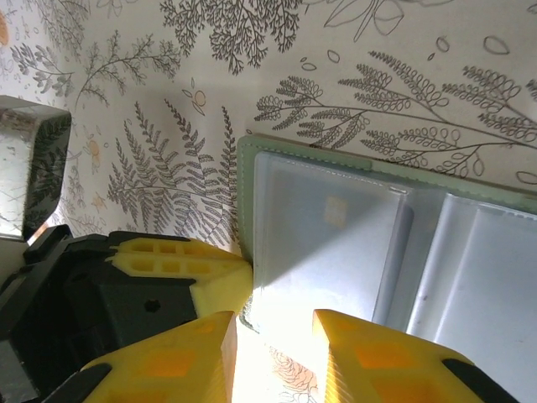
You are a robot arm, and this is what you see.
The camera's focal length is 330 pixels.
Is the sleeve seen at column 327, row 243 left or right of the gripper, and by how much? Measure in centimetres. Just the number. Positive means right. 2
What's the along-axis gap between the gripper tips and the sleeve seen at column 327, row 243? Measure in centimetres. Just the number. 4
